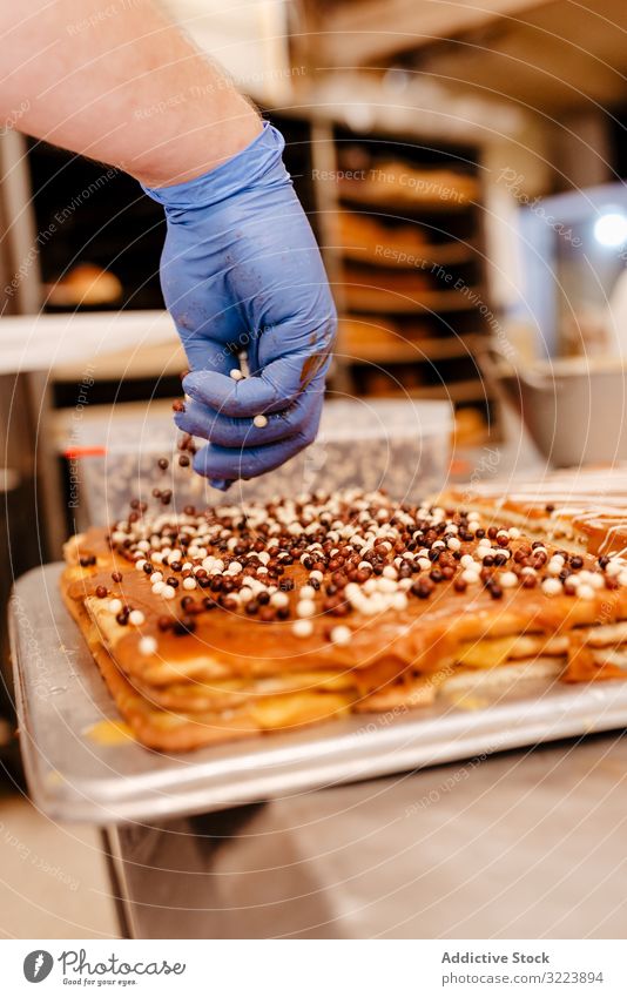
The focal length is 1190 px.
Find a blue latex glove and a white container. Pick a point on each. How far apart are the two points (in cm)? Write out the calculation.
Blue latex glove: at (247, 309), depth ≈ 61.9 cm
White container: at (323, 465), depth ≈ 77.5 cm
Offset in the image plane ≈ 8.7 cm
Depth offset = 77.5 - 61.9 = 15.6 cm
Straight-line distance = √(offset in the image plane² + depth offset²) = √(8.7² + 15.6²) = 17.9 cm
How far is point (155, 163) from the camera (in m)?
0.60
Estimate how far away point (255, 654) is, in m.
0.52
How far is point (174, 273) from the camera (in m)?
0.63
